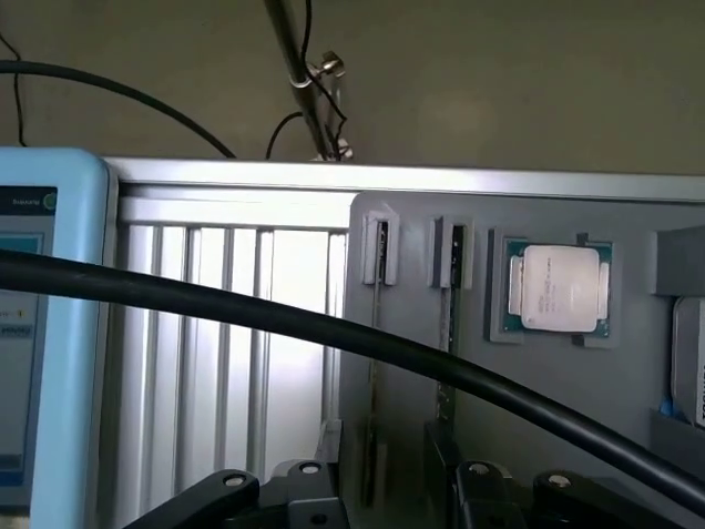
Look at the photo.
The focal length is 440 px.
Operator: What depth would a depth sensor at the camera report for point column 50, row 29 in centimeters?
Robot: 116 cm
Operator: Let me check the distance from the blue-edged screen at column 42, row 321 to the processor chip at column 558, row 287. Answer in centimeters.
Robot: 25 cm
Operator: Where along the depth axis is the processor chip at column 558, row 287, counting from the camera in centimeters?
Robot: 21 cm
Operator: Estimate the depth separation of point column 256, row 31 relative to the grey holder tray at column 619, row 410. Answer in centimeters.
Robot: 93 cm
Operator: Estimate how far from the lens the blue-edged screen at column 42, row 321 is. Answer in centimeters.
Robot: 20 cm
